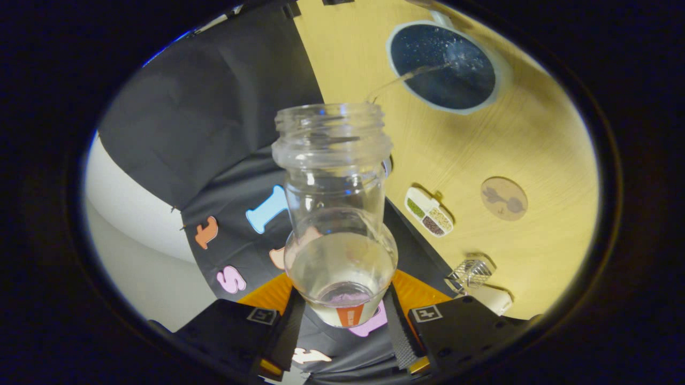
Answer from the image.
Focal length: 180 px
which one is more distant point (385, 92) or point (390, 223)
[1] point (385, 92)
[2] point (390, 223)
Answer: 2
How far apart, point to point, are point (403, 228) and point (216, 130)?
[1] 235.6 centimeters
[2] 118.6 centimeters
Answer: 2
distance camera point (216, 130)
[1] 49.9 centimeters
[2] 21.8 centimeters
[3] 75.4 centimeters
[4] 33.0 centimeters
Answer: 3
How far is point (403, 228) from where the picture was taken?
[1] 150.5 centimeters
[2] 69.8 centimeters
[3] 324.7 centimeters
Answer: 2
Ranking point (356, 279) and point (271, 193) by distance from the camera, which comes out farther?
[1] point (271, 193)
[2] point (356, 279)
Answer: 1
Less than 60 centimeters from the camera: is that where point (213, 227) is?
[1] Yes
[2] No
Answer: 2
